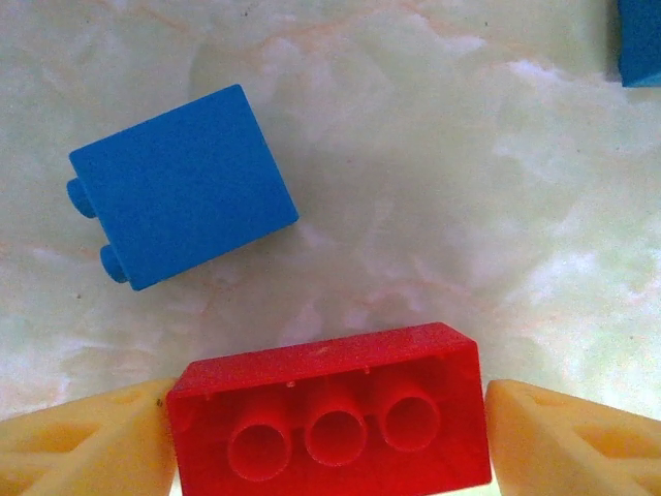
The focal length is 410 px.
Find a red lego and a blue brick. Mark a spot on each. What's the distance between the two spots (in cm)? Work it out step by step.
Red lego: at (368, 413), depth ≈ 8.3 cm
Blue brick: at (184, 186), depth ≈ 8.5 cm
Gap across the image ≈ 6.0 cm
Depth gap = 8.5 - 8.3 = 0.2 cm
Distance = √(gap across the image² + depth gap²) = √(6.0² + 0.2²) = 6.0 cm
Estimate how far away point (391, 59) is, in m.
0.10
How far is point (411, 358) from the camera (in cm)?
8.2
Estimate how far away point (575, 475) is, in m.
0.06
